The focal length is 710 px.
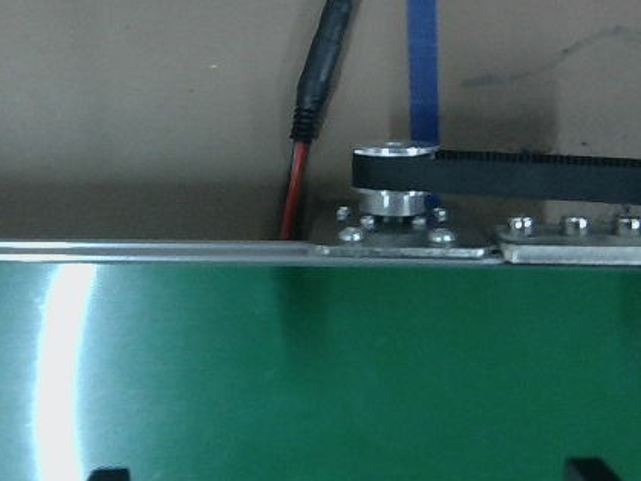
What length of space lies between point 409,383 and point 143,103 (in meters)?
0.14

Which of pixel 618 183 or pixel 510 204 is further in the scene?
pixel 510 204

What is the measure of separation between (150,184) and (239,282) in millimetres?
84

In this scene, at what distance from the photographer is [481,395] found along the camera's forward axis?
0.19m

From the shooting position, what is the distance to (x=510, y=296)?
18.2 cm

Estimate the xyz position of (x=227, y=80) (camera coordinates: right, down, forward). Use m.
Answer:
(-0.033, -0.057, 0.247)

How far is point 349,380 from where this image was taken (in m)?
0.20

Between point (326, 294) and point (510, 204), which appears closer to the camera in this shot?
point (326, 294)

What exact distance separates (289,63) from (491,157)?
88 millimetres

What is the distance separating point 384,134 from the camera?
0.24 m

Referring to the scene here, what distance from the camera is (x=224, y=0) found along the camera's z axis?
0.24 m

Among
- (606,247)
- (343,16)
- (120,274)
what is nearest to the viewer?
(606,247)

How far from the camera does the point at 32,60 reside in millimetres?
254

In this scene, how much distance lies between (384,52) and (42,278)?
0.429ft

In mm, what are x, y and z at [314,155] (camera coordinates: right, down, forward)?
(-2, -30, 249)

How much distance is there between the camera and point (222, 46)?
24.4cm

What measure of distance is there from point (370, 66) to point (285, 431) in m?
0.12

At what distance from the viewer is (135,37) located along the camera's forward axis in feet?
0.81

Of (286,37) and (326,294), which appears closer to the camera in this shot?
(326,294)

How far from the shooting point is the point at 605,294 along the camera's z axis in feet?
0.59

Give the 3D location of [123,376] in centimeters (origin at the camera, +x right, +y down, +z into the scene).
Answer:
(-5.7, 3.9, 20.5)

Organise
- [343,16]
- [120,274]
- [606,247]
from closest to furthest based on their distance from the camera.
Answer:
1. [606,247]
2. [120,274]
3. [343,16]

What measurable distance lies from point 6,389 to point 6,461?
2.4cm
